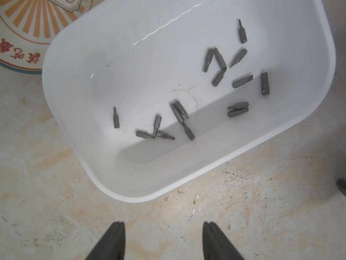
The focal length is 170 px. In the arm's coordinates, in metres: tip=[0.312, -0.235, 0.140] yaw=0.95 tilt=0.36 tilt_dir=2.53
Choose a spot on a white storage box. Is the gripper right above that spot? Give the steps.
White storage box: pixel (134, 65)
Where the gripper would land: (156, 159)
Offset right in the picture ~ -0.027 m
Offset up in the picture ~ 0.110 m
Picture right, in the arm's axes = (cos(yaw), sin(yaw)) = (cos(0.95), sin(0.95)) = (0.582, 0.813)
Picture up, in the arm's axes = (-sin(yaw), cos(yaw)) = (-0.813, 0.582)
Move = offset right * picture right + offset up * picture up = -0.027 * (0.582, 0.813) + 0.110 * (-0.813, 0.582) = (-0.105, 0.042) m
Target = tip + move = (0.312, -0.235) + (-0.105, 0.042) = (0.207, -0.193) m
Length of the move = sqrt((-0.105)**2 + 0.042**2) = 0.113 m
Lined up (within 0.02 m)? 0.113 >= 0.02, so no
